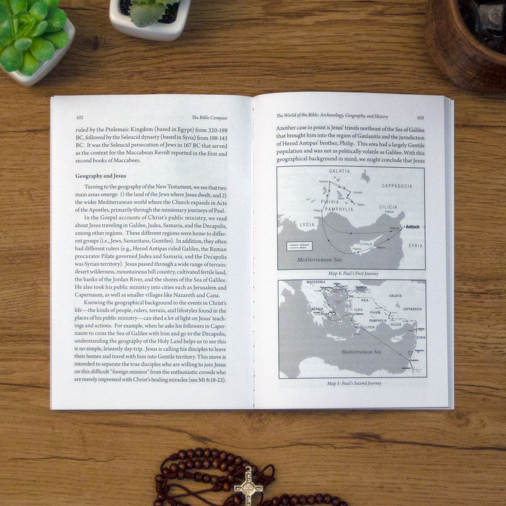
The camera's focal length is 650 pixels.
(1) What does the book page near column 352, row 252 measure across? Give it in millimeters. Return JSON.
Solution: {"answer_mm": 135}
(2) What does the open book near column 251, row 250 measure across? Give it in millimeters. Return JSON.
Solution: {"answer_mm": 275}
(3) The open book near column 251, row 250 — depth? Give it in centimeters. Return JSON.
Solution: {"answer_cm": 45.1}
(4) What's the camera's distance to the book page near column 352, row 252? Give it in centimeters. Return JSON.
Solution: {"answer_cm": 45.0}
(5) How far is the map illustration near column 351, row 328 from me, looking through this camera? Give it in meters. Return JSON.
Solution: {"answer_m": 0.450}
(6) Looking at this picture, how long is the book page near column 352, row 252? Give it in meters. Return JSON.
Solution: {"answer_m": 0.215}
